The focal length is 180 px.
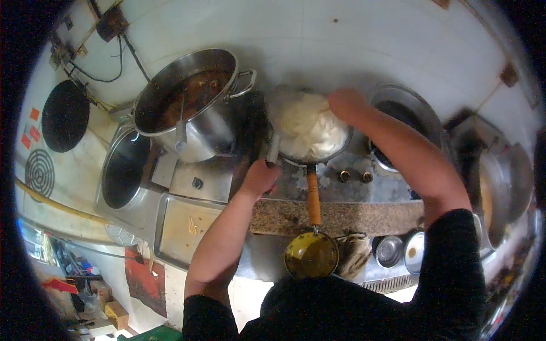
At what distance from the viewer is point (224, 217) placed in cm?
34.1

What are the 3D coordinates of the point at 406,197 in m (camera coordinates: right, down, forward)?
(0.527, 0.118, 0.596)

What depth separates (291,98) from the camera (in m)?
0.62

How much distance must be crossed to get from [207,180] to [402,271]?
1.00 m

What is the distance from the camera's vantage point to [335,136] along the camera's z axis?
1.823 ft

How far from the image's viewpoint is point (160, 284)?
116.9cm

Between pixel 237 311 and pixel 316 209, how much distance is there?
4.442 feet

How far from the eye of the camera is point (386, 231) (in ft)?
2.01

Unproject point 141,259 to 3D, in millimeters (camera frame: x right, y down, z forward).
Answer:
(-1448, 923, 1170)

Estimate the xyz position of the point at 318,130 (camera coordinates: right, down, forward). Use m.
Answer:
(0.121, -0.131, 0.572)

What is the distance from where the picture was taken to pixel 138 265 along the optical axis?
1105 millimetres

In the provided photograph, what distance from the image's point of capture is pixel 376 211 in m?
0.64

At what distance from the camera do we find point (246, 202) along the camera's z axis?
1.224 ft

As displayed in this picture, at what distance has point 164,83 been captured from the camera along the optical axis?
0.49 meters

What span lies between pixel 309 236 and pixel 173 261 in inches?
25.19
